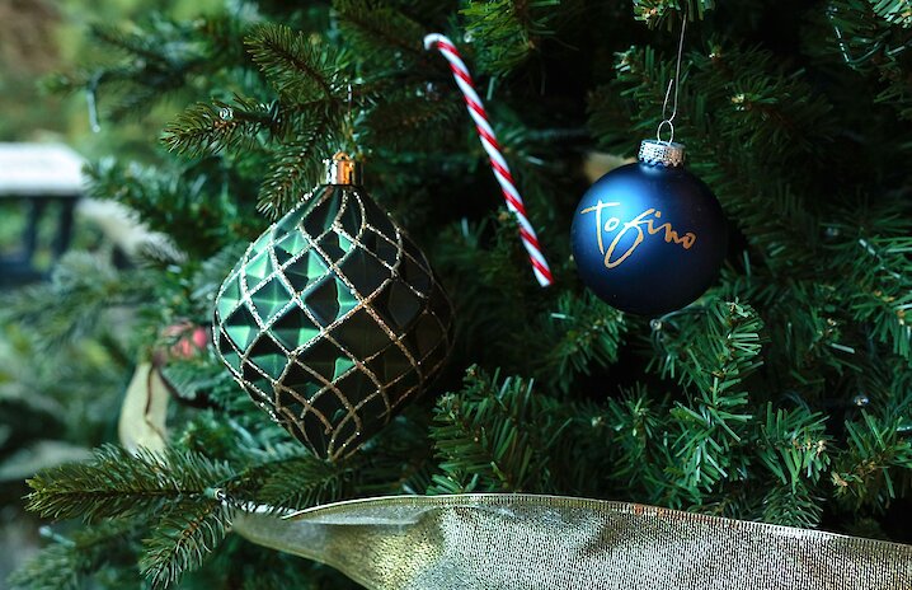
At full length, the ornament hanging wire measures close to 6.1 cm.
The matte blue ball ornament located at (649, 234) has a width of 6.7 cm.
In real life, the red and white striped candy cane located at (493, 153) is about 13.2 cm long.
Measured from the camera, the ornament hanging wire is 57.1 cm away.
